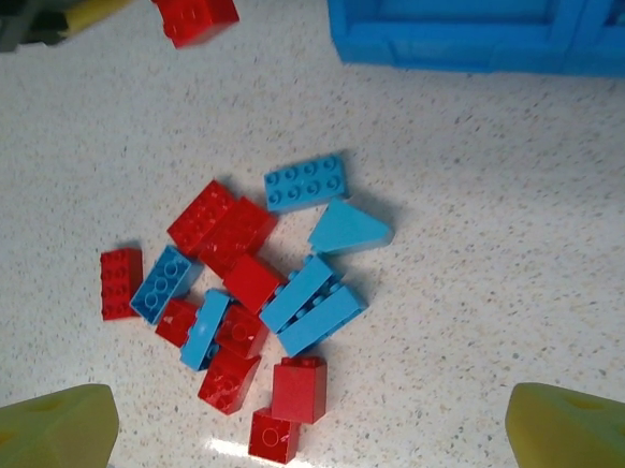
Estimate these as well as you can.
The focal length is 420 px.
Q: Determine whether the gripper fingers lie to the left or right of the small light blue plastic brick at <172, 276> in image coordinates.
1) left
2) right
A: 2
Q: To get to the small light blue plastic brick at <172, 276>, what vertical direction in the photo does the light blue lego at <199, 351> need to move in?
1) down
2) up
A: 2
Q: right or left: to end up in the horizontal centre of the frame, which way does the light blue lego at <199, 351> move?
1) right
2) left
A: 1
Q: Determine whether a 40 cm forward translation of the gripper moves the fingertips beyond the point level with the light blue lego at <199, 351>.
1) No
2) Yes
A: 2
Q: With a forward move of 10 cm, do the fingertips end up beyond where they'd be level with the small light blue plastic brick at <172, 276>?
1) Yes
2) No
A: 2
